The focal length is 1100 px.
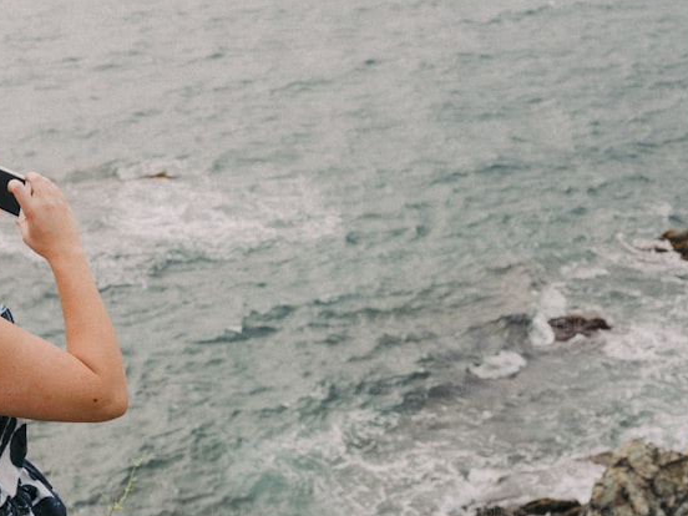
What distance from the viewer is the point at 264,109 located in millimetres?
27892

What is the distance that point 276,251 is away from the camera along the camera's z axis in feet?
69.4

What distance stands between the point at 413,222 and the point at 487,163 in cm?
366

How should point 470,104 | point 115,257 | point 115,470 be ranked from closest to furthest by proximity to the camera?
point 115,470
point 115,257
point 470,104

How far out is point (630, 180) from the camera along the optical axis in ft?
80.2

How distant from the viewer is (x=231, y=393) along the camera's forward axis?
17.4 m

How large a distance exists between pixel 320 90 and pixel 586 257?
1081cm

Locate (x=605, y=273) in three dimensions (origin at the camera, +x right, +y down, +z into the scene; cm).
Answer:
(479, 29, 2032)

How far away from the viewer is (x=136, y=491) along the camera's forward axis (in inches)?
600

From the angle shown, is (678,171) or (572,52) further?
(572,52)

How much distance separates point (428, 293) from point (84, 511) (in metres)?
7.74

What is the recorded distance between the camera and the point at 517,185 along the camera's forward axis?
24.3m

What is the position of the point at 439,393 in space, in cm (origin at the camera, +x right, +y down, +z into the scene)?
(147, 209, 1697)

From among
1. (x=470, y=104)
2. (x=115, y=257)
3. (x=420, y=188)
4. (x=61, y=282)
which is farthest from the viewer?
(x=470, y=104)

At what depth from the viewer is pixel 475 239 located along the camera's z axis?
2177 cm

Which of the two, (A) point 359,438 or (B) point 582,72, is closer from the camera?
(A) point 359,438

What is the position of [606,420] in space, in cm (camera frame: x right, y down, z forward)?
(388, 241, 1634)

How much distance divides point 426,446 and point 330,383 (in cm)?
231

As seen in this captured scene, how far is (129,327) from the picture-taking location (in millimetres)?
18751

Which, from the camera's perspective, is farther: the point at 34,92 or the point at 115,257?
the point at 34,92

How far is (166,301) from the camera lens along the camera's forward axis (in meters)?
19.4

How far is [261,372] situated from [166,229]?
481 cm

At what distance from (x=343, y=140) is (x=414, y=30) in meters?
8.66
